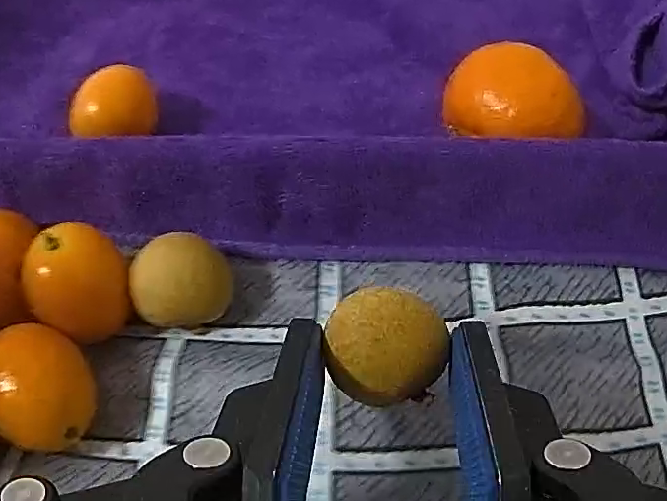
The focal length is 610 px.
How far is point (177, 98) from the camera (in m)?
0.23
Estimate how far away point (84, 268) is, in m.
0.14
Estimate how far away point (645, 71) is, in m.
0.20
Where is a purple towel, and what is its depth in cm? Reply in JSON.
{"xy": [301, 39], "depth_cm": 25.9}
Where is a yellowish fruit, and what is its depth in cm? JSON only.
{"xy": [388, 342], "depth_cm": 10.7}
